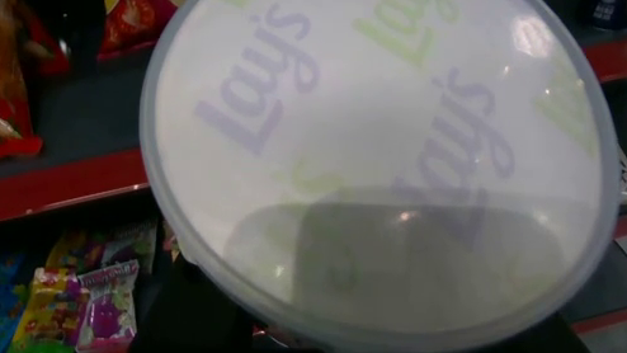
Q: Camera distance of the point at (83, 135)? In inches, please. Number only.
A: 15.8
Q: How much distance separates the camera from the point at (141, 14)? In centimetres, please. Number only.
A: 47.0
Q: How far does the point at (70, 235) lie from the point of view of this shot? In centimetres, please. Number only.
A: 83.1
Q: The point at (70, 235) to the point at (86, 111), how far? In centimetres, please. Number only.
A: 51.2
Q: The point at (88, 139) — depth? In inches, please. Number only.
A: 15.6
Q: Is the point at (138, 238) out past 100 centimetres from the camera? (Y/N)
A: N
